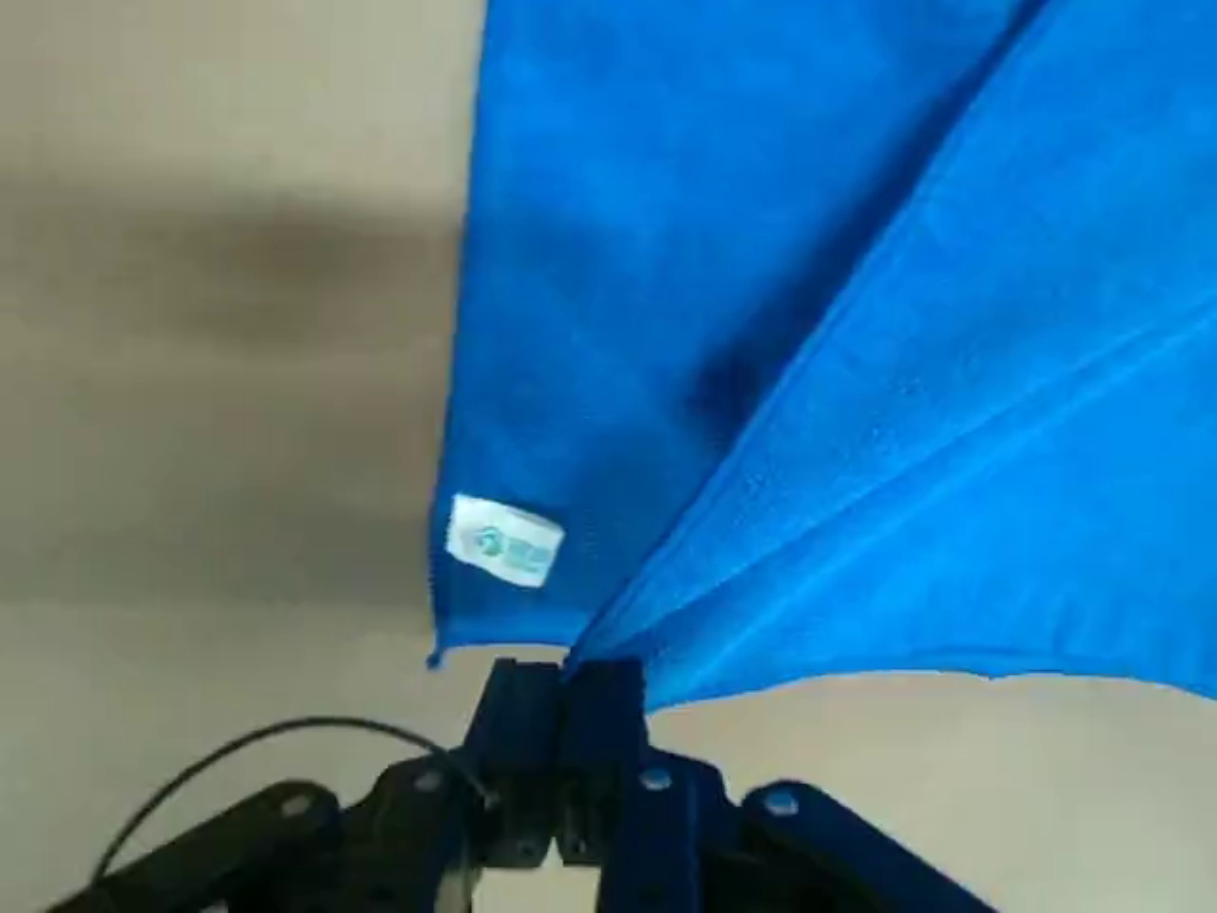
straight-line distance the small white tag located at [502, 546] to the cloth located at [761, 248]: 0.12 metres
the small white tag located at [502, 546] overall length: 0.03 metres
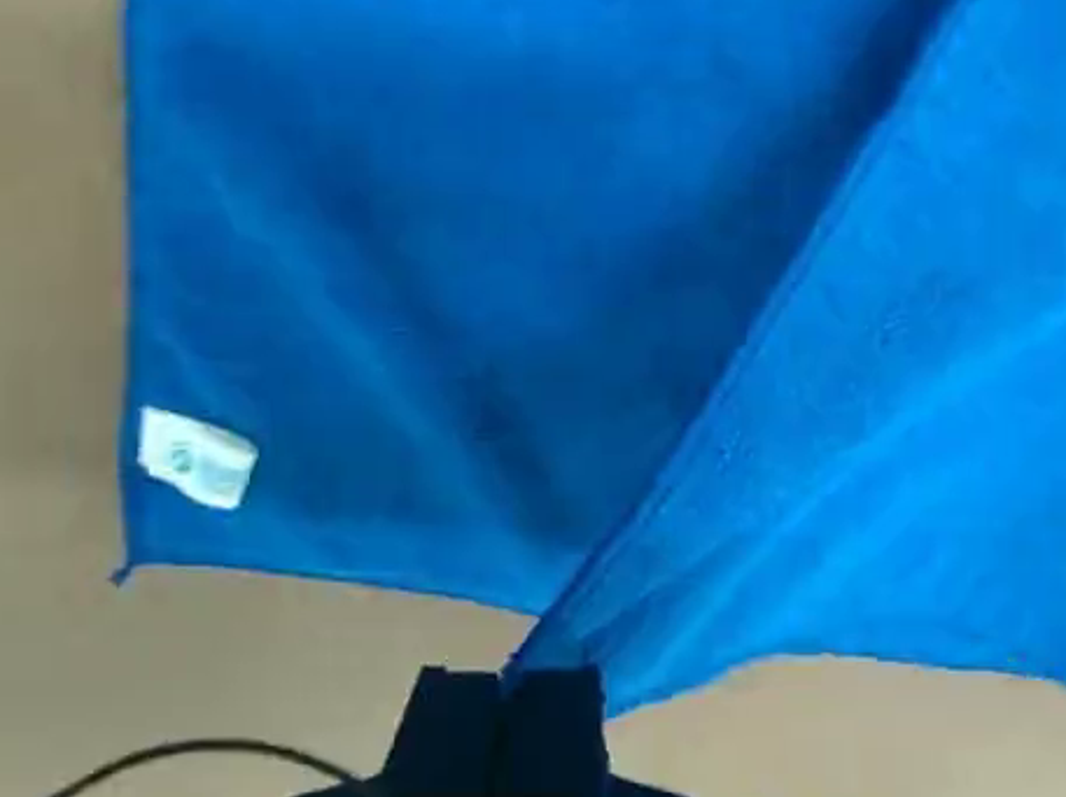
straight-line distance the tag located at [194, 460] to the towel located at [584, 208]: 0.13 metres
